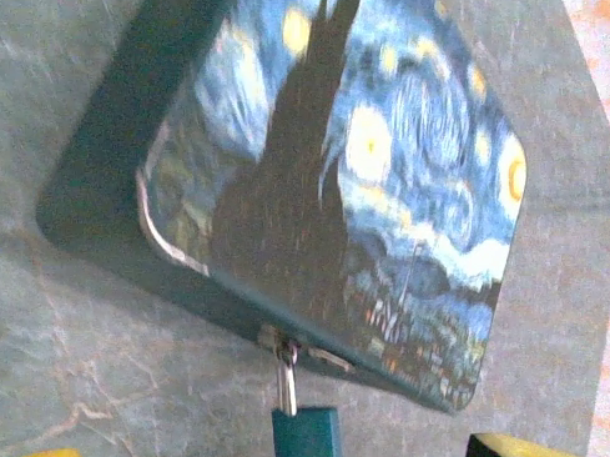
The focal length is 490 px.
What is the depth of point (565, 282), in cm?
51.5
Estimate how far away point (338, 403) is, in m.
0.27
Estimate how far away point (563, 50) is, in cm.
47.2
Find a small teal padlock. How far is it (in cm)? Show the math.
Location: (306, 433)
Edges: (272, 414), (335, 408)
Size in the image = √((335 − 272)² + (414 − 408)²) = 63 px
Physical size ≈ 2.3 cm
Distance from the camera = focal length × physical size / size in the image = 490 × 2.3 / 63 = 17.9 cm
